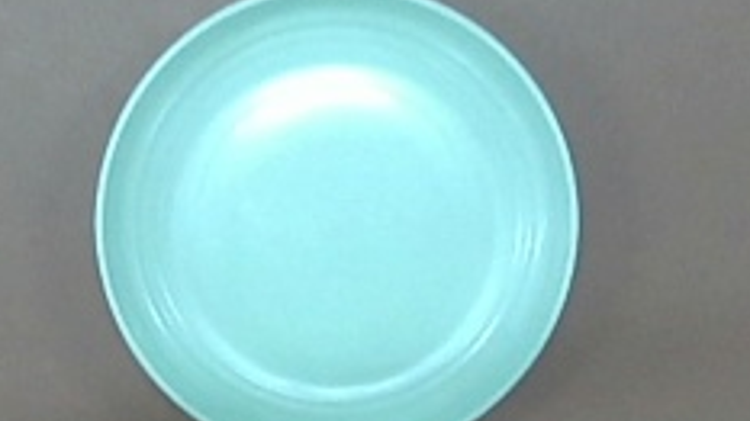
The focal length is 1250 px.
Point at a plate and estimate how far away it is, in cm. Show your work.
Pixel: (339, 197)
Edge pixels: (98, 221), (577, 221)
Apparent size = 577 - 98 = 479 px
Physical size ~ 19.6 cm
Distance from the camera = focal length * physical size / apparent size = 1250 * 19.6 / 479 = 51.1 cm
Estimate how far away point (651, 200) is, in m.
0.53
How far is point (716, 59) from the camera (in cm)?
52.3
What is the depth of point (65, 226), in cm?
53.1
